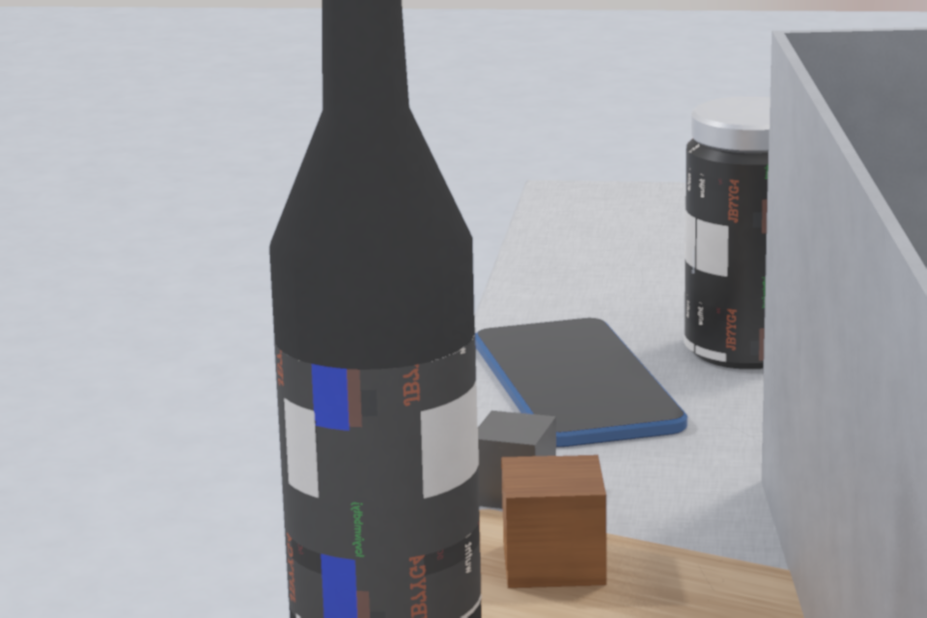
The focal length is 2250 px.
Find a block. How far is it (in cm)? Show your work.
Pixel: (554, 521)
Edge pixels: (553, 456), (556, 586)
Size in the image = √((556 - 553)² + (586 - 456)²) = 130 px
Physical size ≈ 5.9 cm
Distance from the camera = focal length × physical size / size in the image = 2250 × 5.9 / 130 = 102.1 cm
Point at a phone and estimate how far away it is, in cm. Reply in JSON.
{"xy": [580, 380], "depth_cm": 118.6}
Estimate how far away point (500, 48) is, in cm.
513.6
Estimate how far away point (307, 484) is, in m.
0.839
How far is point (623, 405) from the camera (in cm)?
115.3
